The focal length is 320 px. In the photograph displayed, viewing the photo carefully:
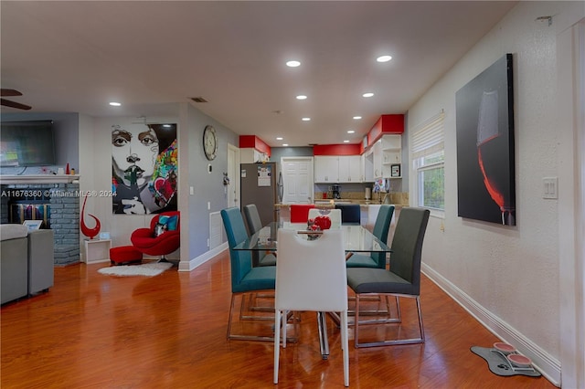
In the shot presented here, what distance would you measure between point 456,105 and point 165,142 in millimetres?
4587

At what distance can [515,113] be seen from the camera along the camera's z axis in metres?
2.29

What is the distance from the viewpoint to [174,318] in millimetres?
2961

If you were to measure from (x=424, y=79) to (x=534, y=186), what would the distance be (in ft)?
6.99

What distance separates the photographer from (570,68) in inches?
69.7

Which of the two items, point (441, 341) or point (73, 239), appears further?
point (73, 239)

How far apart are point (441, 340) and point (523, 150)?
1.52m

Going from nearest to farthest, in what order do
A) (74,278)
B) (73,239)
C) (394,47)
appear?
(394,47)
(74,278)
(73,239)

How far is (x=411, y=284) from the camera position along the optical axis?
7.73 feet

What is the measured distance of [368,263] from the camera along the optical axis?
9.92 ft

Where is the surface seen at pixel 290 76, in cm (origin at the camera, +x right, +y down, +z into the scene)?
(-3, -133, 360)

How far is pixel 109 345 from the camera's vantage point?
245cm

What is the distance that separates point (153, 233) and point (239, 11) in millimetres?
4014

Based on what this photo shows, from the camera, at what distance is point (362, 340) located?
2.49m

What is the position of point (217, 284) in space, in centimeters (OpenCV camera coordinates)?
(-94, 113, 402)

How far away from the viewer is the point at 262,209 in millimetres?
6980

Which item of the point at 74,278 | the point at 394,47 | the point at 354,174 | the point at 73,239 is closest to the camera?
the point at 394,47

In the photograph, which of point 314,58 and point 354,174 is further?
point 354,174

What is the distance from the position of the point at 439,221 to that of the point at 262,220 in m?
3.92

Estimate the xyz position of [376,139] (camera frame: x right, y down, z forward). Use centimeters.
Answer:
(159, -105, 609)

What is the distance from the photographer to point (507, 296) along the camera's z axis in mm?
2402

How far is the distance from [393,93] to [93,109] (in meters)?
4.58

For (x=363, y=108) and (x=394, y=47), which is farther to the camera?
(x=363, y=108)
